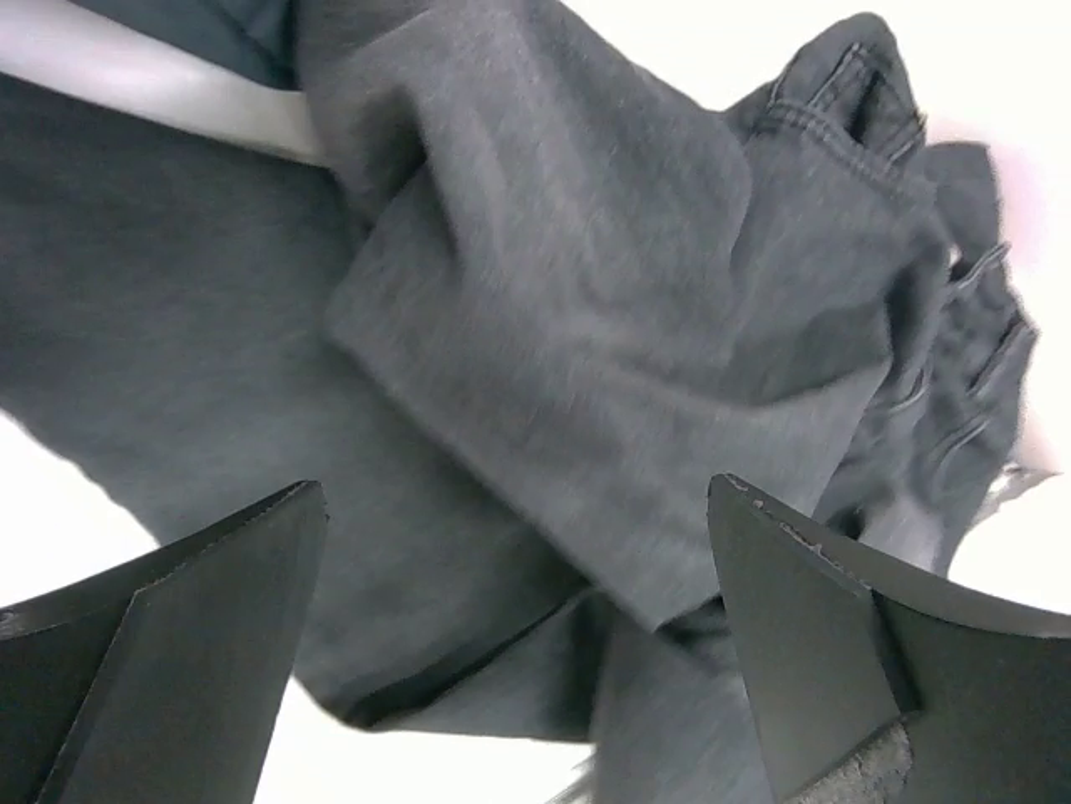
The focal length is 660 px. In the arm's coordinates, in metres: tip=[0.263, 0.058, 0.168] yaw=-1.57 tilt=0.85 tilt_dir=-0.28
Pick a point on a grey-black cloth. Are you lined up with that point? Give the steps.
Grey-black cloth: at (563, 293)
Going straight down, the gripper lands at: (467, 459)
Error right in the picture ~ 0.028 m
Error up in the picture ~ 0.050 m
Picture right, in the arm's axes = (cos(yaw), sin(yaw)) = (cos(-1.57), sin(-1.57)) = (0.001, -1.000)
Picture up, in the arm's axes = (-sin(yaw), cos(yaw)) = (1.000, 0.001)
Move = error right * picture right + error up * picture up = 0.028 * (0.001, -1.000) + 0.050 * (1.000, 0.001) = (0.050, -0.028) m
Goal = tip + move = (0.263, 0.058) + (0.050, -0.028) = (0.313, 0.030) m
Distance to move = sqrt(0.050**2 + (-0.028)**2) = 0.057 m
Lined up (within 0.02 m)? 0.057 >= 0.02, so no
